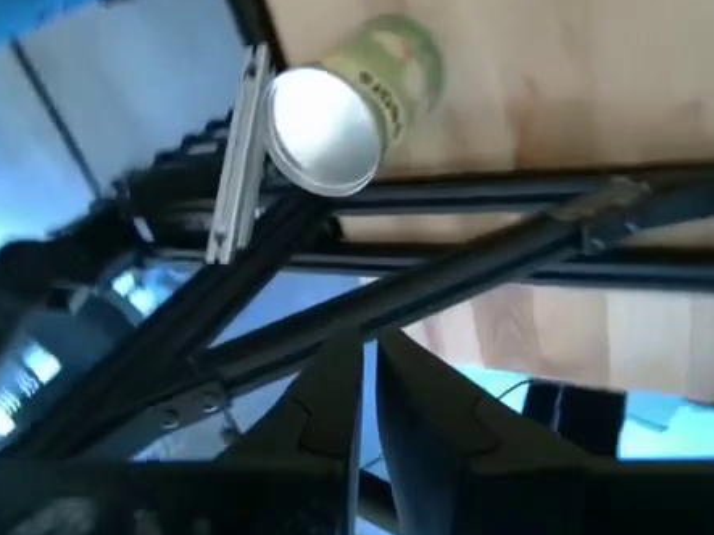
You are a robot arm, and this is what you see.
Operator: Do you know how wide the can at (347, 103) is? Round it.
Robot: Best guess: 0.05m.
Operator: What would the can at (347, 103) measure tip to tip? Round it.
Robot: Best guess, 0.11m.
Operator: How far is the can at (347, 103) from me, looking through this camera? Round it.
Robot: I'd estimate 0.25m.
